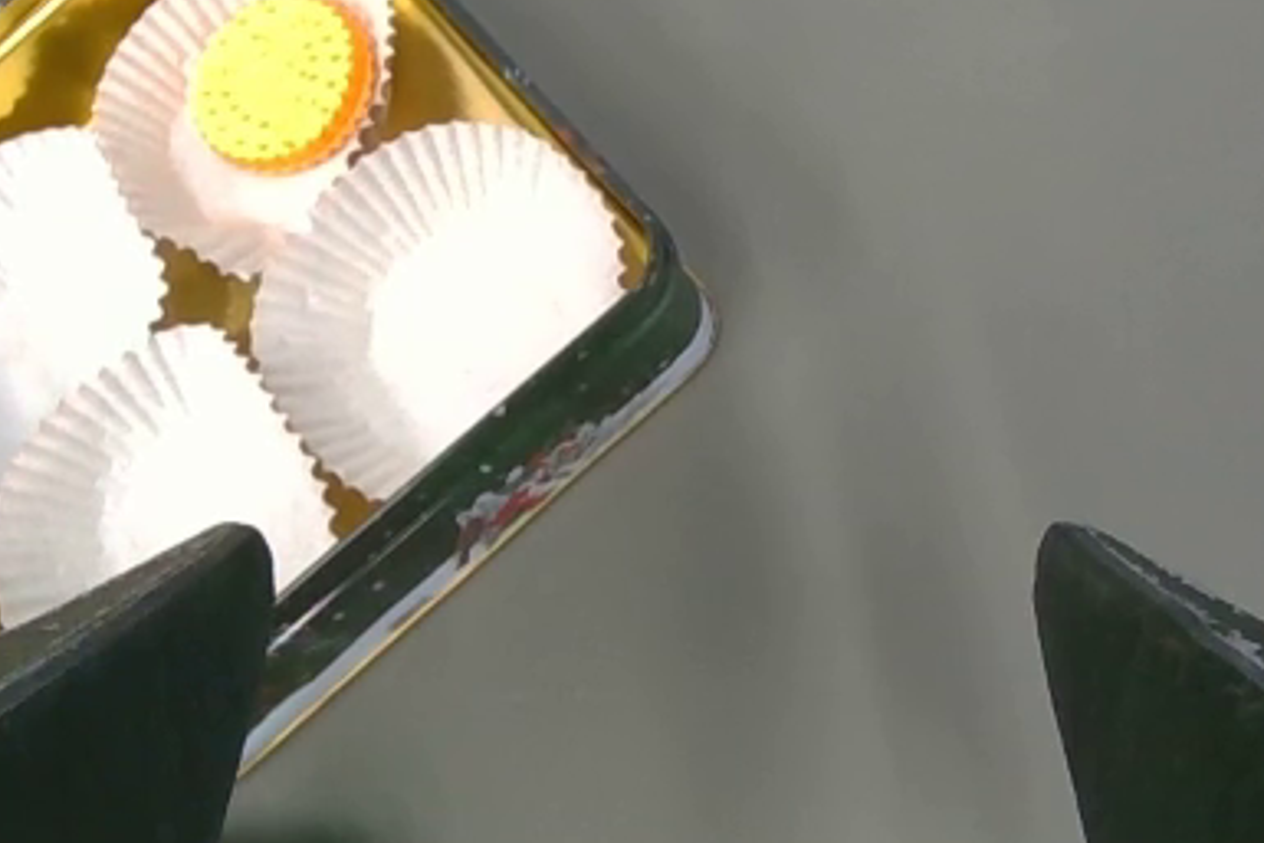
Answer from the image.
> Would a ruler show the orange round cookie near (283, 80) as wider than 8.5 centimetres? (Y/N)
N
